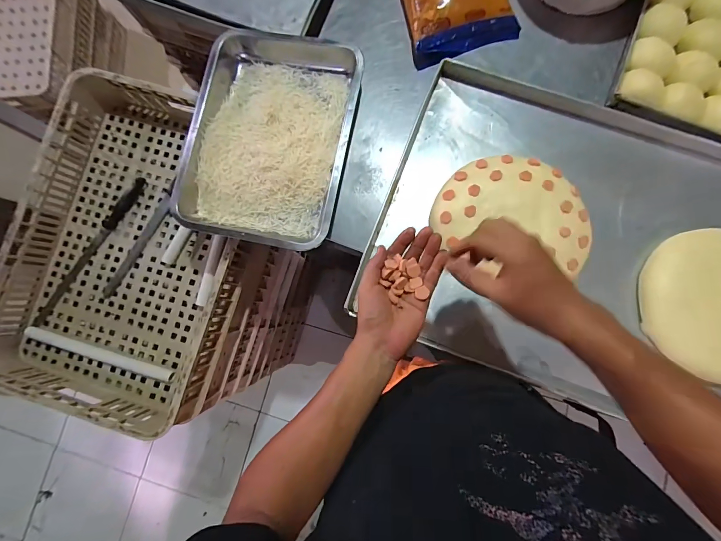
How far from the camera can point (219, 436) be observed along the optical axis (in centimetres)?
139.1

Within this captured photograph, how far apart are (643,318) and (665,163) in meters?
0.242

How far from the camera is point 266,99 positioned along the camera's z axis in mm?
579

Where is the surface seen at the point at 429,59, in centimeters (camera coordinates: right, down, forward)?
(12.0, -36.4, 57.2)

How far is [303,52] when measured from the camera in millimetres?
571

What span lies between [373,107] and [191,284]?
494 millimetres

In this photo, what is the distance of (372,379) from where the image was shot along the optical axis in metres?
0.386

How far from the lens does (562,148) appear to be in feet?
1.809

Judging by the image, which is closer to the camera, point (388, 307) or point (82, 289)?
point (388, 307)

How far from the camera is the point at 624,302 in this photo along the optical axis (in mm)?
517

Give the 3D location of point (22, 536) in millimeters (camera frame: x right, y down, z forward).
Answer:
(-1468, 1155, 1439)

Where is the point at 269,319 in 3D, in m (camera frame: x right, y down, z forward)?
(-0.251, 0.135, 0.910)

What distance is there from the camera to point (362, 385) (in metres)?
0.380

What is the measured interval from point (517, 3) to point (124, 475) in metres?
2.094

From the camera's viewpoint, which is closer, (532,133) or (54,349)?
(532,133)

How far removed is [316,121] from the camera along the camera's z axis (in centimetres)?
56.5

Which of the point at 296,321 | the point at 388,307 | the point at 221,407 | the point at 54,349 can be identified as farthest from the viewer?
the point at 221,407

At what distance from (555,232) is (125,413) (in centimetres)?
79.3

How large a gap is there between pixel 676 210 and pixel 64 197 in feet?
3.677

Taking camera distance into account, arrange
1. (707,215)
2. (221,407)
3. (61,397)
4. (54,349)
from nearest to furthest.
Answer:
(707,215), (61,397), (54,349), (221,407)

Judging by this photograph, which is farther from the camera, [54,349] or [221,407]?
[221,407]

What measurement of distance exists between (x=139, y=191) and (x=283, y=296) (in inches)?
17.08

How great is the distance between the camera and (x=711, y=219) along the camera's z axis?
0.522 m
